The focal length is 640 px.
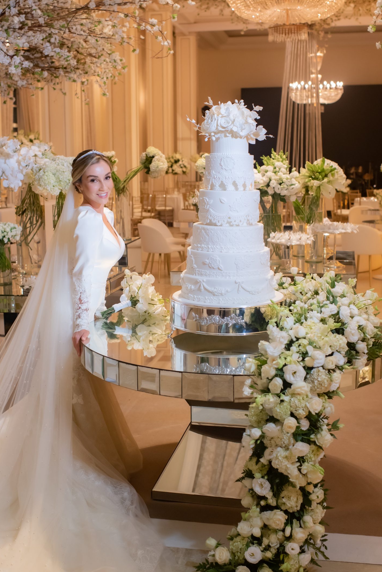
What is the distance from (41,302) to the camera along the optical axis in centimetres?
332

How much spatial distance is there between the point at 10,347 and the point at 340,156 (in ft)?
59.3

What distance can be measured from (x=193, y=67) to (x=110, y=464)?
1576cm

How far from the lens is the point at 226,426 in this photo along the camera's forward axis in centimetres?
383

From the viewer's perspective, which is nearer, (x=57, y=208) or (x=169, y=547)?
(x=169, y=547)

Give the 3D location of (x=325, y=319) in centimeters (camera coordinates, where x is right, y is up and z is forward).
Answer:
(58, -14, 276)

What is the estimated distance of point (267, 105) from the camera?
20202 mm

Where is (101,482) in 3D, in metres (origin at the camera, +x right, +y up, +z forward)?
(-0.43, -0.95, 3.09)

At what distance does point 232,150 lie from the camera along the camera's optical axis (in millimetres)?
3207

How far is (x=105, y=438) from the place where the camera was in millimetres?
3425

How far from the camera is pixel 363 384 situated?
2.78 metres

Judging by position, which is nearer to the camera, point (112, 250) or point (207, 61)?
point (112, 250)

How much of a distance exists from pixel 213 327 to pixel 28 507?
1.18 meters

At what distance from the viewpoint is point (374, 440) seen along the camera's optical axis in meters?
4.41

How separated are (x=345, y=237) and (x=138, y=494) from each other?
7.55 meters

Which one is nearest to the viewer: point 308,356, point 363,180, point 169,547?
point 308,356

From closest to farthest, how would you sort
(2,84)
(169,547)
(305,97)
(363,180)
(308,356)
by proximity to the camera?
1. (308,356)
2. (169,547)
3. (2,84)
4. (305,97)
5. (363,180)

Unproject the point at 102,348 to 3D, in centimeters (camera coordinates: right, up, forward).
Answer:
(-40, -29, 293)

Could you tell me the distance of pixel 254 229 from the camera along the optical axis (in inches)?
127

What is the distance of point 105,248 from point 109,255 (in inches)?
2.0

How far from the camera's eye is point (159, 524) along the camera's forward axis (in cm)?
330

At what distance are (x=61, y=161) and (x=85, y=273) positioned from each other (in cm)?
181

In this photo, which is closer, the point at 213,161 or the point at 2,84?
the point at 213,161
